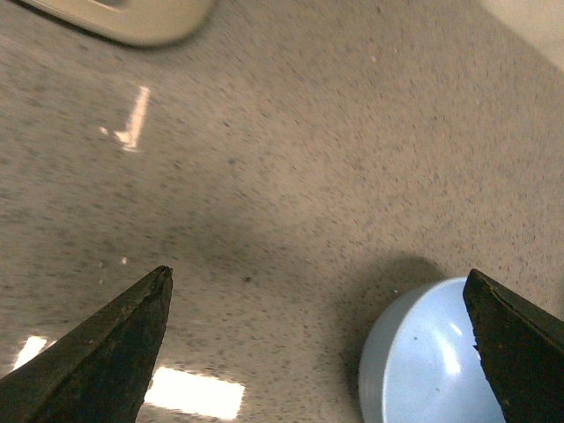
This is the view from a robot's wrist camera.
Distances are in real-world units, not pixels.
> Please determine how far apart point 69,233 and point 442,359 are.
Somewhere around 26.2 cm.
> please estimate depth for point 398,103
Maybe 30.2 cm.
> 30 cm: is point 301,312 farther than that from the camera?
no
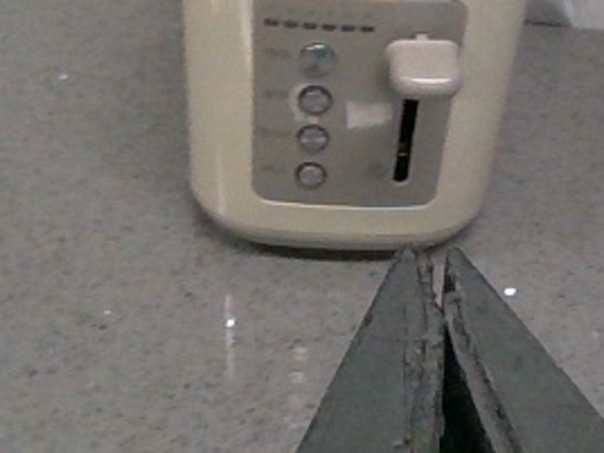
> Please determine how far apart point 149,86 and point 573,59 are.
Somewhere around 28.8 cm.
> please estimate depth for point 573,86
Maybe 58.0 cm.
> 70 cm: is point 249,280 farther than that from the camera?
no
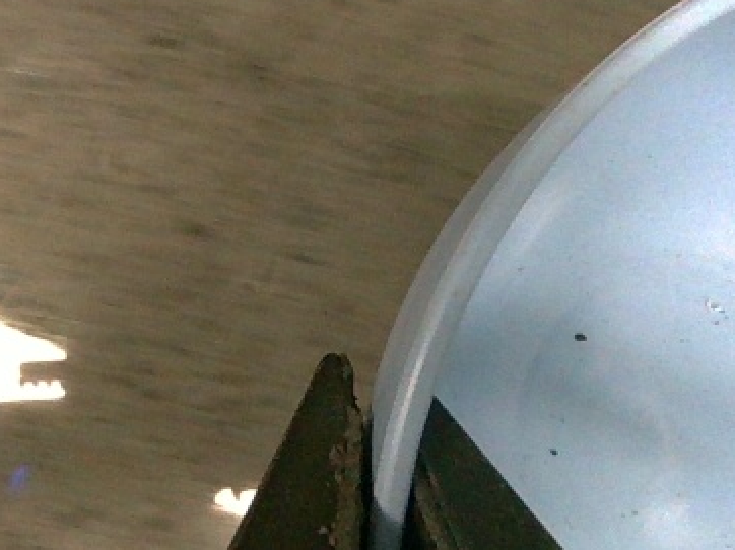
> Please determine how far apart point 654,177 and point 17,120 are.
Somewhere around 9.8 cm.
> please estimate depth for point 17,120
Maybe 12.2 cm.
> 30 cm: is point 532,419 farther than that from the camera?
no
